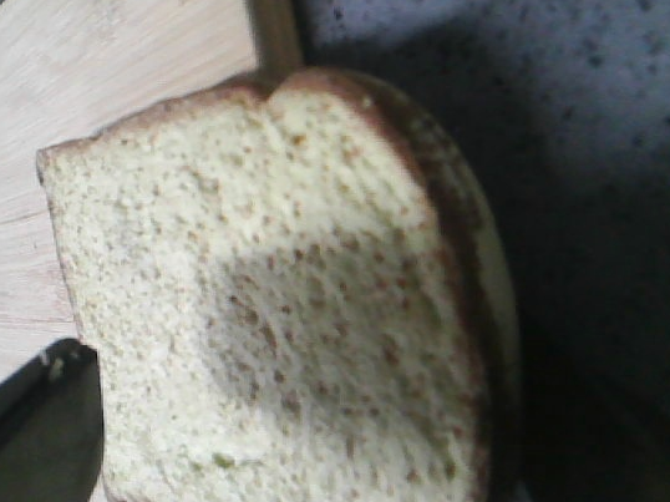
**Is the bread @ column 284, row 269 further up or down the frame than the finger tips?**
up

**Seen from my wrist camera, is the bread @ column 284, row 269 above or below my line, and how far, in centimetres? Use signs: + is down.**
-1.8

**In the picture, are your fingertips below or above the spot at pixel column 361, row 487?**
above

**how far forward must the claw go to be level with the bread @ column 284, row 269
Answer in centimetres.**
1.0

